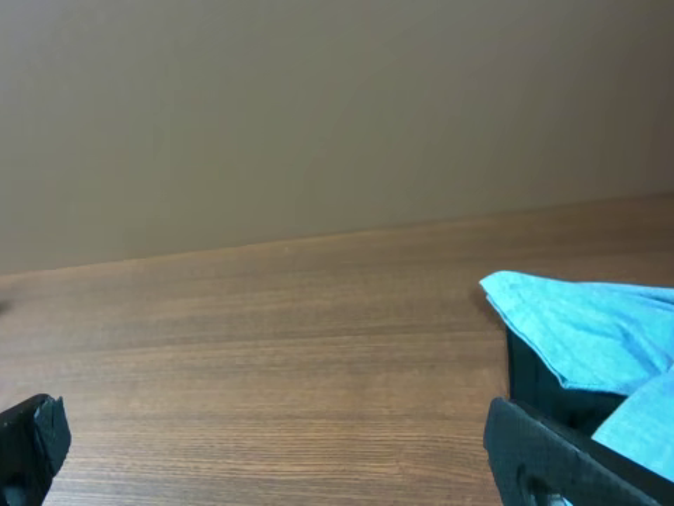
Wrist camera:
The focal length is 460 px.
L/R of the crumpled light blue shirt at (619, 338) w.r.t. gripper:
right
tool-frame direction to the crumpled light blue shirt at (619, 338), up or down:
down
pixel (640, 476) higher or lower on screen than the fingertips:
lower
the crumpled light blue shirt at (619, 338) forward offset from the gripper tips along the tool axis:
20.7 cm
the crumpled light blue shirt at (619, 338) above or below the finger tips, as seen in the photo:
above
